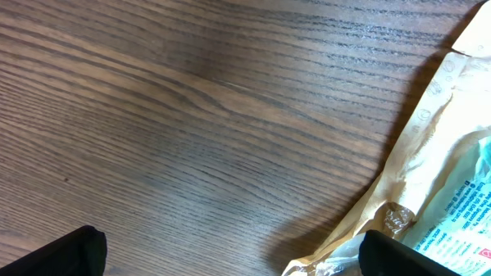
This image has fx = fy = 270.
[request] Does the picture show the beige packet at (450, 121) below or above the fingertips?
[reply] above
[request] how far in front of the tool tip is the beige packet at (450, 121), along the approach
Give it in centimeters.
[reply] 4.9cm
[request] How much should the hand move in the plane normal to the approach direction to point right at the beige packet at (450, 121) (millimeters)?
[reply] right 107mm and up 28mm
